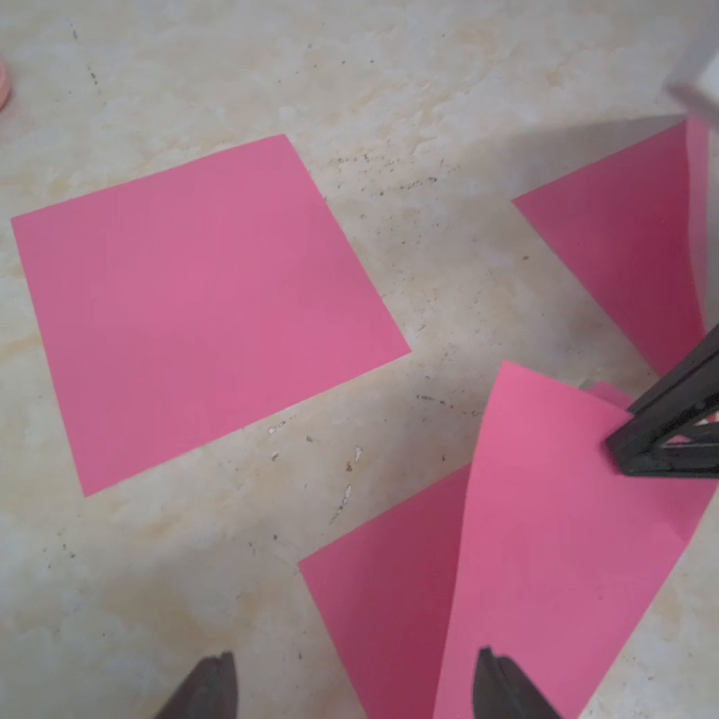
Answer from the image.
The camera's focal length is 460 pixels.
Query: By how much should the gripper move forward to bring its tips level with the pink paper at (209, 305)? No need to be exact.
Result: 20 centimetres.
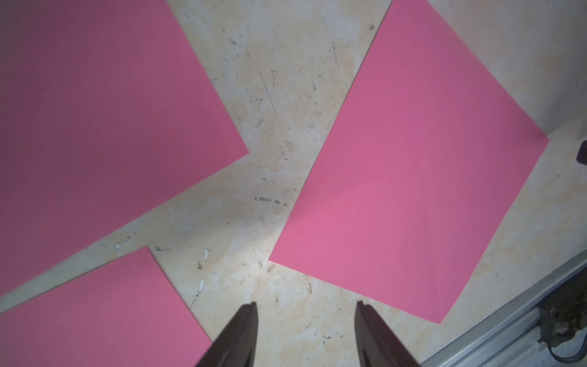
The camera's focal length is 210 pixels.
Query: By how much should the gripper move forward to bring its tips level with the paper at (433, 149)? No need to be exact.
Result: 9 centimetres.
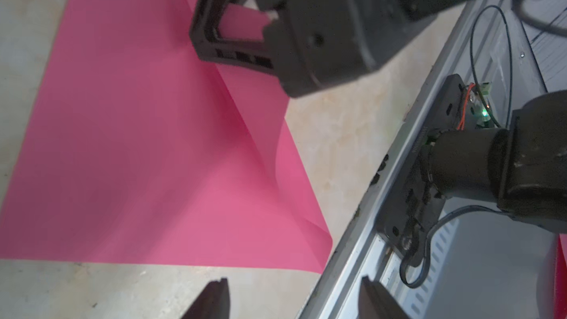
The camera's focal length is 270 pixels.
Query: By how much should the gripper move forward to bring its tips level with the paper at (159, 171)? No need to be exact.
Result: 7 centimetres.
